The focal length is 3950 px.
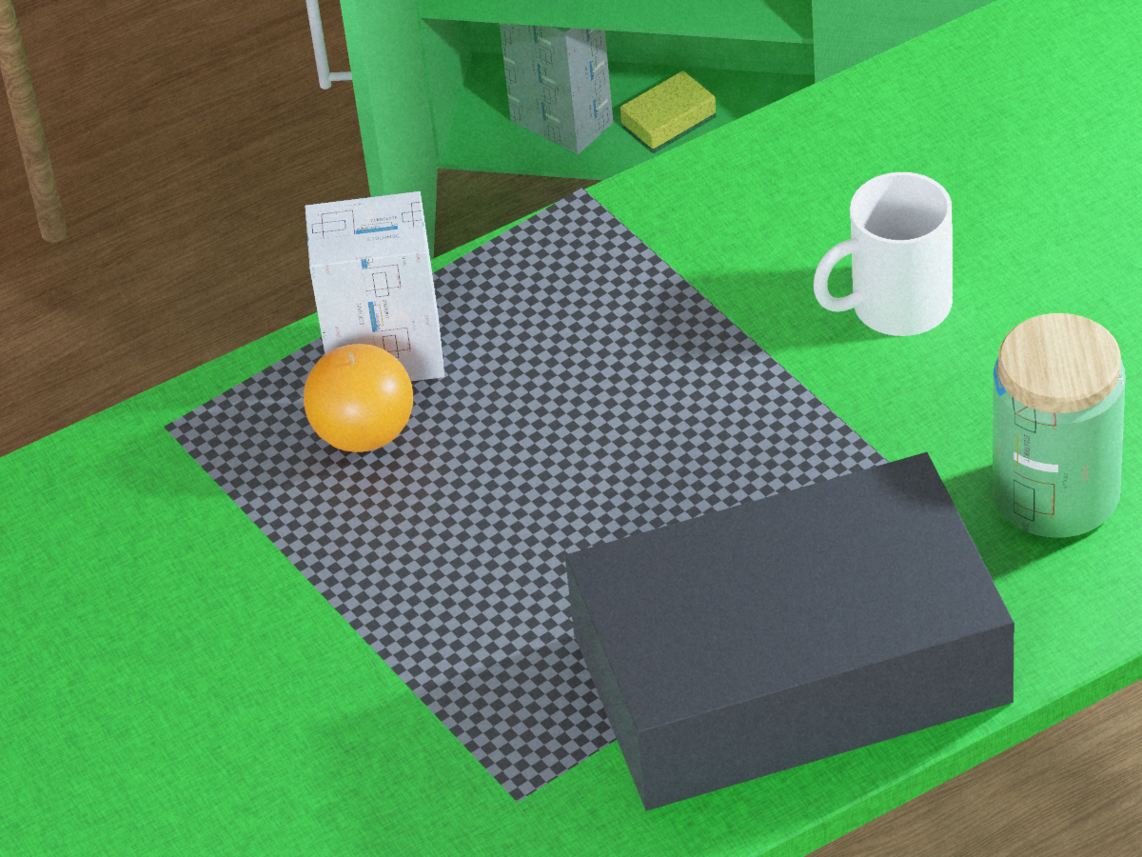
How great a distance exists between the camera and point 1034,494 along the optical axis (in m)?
2.69

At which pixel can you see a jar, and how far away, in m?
[1057,426], 2.633 m

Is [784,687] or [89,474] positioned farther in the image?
[89,474]

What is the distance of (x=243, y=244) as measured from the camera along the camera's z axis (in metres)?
4.25

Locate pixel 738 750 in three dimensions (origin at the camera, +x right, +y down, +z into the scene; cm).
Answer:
(10.9, 21.0, 257.6)

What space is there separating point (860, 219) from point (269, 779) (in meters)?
0.60

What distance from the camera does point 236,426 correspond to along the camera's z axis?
9.363 ft

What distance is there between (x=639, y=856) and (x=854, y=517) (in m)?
0.27

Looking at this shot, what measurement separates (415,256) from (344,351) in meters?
0.09

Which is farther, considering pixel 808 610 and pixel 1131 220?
pixel 1131 220

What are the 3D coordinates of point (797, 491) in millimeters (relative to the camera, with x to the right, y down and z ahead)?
(153, 43, 2657)

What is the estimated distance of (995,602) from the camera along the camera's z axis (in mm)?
2580

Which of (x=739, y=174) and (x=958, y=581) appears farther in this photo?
(x=739, y=174)

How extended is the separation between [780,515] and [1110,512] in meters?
0.24

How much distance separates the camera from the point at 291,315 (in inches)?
164.23

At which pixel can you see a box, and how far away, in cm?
(790, 629), 257.7 cm

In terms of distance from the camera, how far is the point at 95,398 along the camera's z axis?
4.11 m

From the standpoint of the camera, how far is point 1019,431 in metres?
2.65

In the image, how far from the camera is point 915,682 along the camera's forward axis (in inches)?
101.64
